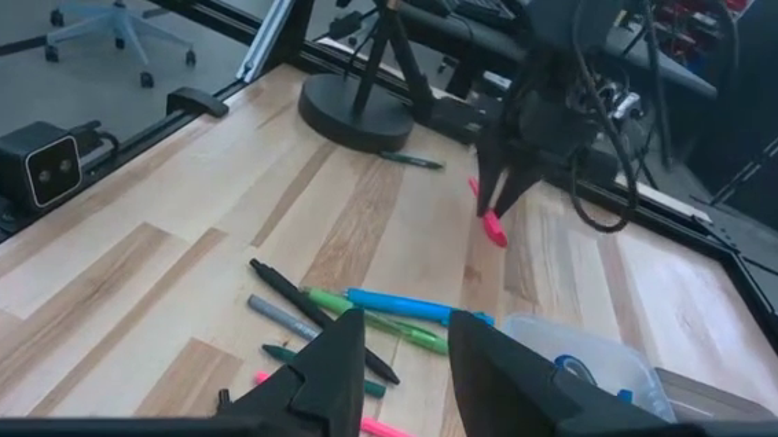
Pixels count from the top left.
If the dark pen at <274, 279> got shoved toward the pink highlighter at <494, 228>, would it move to the right from the camera's view? Answer in JSON. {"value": "yes"}
Reading the objects left to right like words in a sentence, does the dark pen at <274, 279> come before or after the pink highlighter at <494, 228>? Answer in JSON. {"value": "before"}
